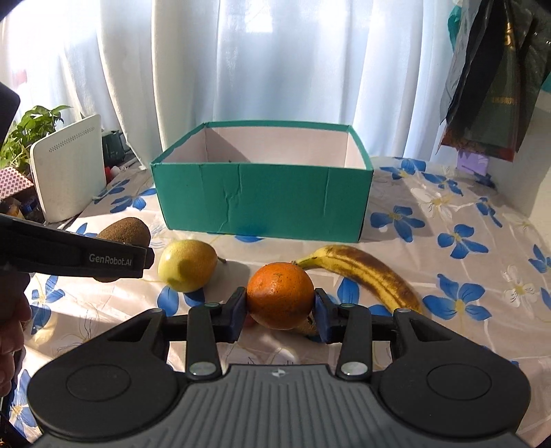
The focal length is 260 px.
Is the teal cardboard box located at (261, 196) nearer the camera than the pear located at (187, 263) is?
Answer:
no
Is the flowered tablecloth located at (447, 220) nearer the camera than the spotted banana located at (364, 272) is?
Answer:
no
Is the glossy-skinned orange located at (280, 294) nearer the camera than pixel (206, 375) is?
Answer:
no
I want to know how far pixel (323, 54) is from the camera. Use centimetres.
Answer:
47.3cm
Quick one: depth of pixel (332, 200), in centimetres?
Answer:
30.5cm
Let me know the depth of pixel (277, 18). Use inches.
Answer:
16.3in
